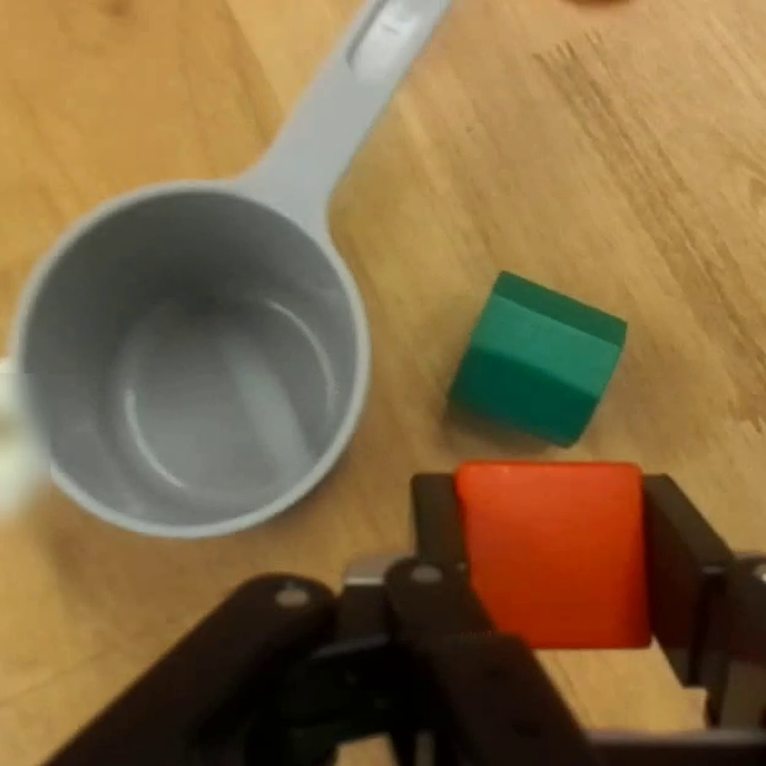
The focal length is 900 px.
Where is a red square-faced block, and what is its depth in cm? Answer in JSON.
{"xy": [551, 514], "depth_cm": 15.7}
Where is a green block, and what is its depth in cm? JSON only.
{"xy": [540, 360], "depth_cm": 23.4}
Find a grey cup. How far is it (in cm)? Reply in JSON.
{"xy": [190, 333], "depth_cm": 27.1}
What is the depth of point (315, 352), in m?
0.267
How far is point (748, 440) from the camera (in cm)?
26.9
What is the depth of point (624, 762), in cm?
9.2
